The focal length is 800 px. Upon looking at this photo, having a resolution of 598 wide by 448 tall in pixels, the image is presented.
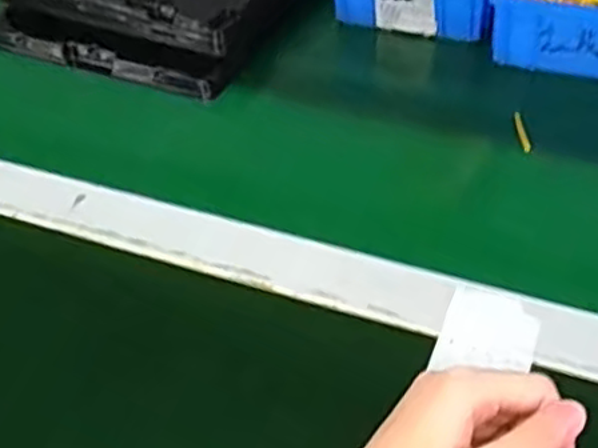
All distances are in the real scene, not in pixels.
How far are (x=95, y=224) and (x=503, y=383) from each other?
282 millimetres

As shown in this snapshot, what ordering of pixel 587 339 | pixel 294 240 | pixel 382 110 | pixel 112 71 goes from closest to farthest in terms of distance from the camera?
pixel 587 339 → pixel 294 240 → pixel 112 71 → pixel 382 110

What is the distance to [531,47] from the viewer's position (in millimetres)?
584

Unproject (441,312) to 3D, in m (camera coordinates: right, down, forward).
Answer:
(0.079, 0.049, 0.443)

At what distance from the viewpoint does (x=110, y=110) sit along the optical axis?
1773 mm

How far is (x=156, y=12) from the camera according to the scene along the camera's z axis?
2.059 ft

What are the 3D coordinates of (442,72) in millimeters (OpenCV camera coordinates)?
(123, -130, 675)

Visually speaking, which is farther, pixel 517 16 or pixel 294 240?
pixel 517 16

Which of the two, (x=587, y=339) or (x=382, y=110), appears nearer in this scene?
(x=587, y=339)

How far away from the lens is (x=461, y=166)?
82.3 cm

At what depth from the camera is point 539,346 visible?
42.3 cm

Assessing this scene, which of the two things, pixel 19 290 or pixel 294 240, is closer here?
pixel 19 290

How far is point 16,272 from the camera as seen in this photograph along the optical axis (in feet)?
1.450

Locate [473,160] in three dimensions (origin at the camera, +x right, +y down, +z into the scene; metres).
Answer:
(0.178, -0.065, 0.805)

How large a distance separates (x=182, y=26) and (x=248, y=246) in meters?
0.214

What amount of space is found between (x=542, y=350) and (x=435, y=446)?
12.0 cm

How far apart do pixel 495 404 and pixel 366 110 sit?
479mm

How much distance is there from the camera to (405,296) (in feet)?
1.491

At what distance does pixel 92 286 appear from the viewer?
1.439ft

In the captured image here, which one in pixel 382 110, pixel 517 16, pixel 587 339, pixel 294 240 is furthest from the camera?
pixel 382 110

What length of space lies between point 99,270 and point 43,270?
0.094ft

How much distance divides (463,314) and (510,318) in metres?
0.026

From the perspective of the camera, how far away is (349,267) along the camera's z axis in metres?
0.476
